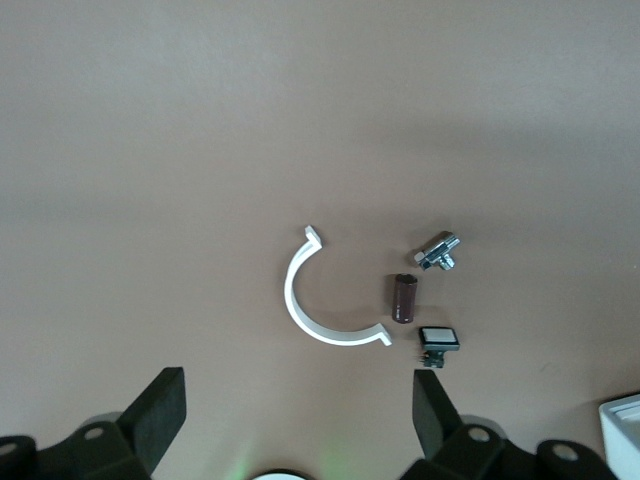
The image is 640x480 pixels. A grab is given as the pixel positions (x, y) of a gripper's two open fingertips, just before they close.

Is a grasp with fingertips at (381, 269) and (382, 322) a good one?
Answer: No

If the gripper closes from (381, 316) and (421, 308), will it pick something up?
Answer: Yes

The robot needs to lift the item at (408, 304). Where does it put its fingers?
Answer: [[385, 295], [420, 296]]

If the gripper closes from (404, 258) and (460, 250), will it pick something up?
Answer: Yes

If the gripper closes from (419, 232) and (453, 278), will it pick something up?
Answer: Yes

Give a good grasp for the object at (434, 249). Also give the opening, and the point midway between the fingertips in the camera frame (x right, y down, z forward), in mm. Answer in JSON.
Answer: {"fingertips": [[428, 236], [449, 271]], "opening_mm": 59, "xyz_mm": [150, 13, 503]}

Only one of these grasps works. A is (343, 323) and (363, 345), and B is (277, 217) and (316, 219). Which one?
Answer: A

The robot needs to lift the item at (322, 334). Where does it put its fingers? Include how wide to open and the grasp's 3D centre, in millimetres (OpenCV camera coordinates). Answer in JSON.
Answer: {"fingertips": [[291, 319], [309, 308]], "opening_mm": 32, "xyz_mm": [-32, 96, 539]}

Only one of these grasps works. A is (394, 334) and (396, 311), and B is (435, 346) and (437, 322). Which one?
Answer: B

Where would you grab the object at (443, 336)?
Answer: [[434, 351], [436, 317]]

